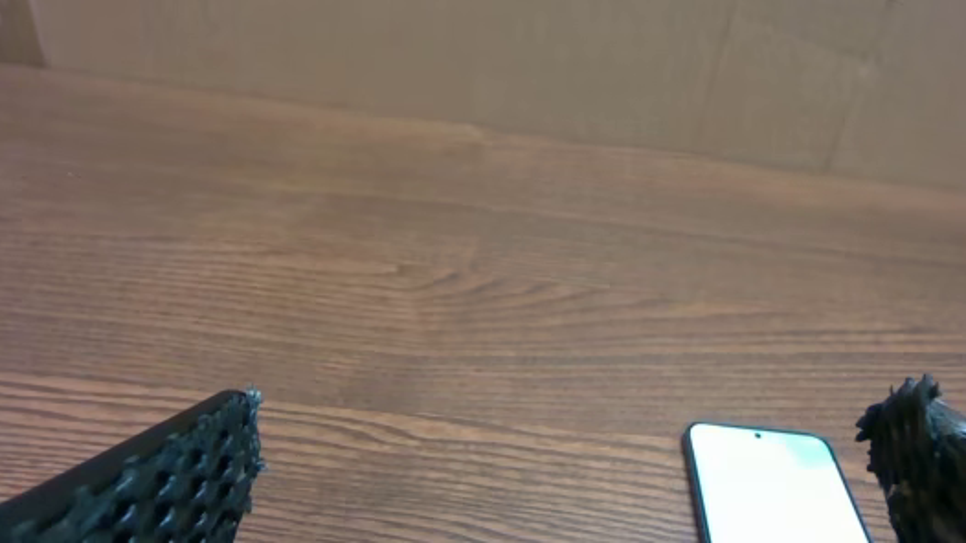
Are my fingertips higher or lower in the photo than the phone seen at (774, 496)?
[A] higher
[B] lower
[A] higher

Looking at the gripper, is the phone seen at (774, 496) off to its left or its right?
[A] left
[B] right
[B] right

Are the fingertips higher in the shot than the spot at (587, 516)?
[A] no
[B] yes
[B] yes

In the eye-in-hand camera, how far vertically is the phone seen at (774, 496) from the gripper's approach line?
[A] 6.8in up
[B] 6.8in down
[B] 6.8in down

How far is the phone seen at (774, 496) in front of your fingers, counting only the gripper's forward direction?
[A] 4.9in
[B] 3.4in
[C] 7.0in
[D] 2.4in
[A] 4.9in

